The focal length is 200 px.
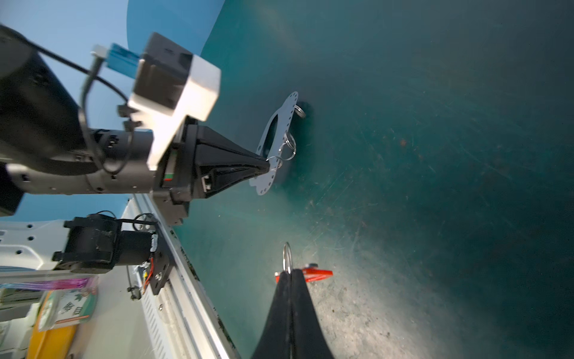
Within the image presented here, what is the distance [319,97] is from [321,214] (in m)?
0.151

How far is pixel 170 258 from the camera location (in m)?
0.388

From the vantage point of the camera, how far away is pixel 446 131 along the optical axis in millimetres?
181

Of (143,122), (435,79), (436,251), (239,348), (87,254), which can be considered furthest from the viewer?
(87,254)

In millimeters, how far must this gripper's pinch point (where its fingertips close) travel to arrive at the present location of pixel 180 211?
118

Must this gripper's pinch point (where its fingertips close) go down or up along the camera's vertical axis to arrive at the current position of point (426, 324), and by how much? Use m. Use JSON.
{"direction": "down", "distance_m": 0.064}

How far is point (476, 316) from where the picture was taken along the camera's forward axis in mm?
138

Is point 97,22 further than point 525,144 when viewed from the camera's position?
Yes

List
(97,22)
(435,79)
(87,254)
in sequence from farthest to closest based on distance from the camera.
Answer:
(97,22), (87,254), (435,79)

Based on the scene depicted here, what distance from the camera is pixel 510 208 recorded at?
0.469 feet

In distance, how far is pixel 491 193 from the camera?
0.151m

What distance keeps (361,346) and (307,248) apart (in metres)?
0.090

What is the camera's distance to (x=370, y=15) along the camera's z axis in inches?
10.66

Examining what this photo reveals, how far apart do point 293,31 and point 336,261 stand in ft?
1.188

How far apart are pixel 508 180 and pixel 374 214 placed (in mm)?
99

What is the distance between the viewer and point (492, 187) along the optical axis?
152 mm

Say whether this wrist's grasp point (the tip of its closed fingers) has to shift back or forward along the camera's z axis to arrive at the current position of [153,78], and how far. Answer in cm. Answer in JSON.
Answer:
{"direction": "forward", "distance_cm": 2.0}

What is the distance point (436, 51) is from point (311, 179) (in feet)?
0.598

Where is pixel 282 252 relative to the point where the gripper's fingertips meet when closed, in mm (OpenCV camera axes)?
(-6, 50, 149)

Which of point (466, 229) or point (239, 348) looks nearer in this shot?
point (466, 229)

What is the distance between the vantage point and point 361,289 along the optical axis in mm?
185

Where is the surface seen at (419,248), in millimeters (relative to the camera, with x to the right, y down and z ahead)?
(109, 67, 168)

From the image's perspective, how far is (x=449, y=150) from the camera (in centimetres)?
17.5

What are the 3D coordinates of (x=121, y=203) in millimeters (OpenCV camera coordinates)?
(-552, 122, 660)

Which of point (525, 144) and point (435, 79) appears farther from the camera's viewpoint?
point (435, 79)

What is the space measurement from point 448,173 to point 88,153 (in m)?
0.302

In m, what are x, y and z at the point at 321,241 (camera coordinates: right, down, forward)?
(0.036, 0.080, 0.221)
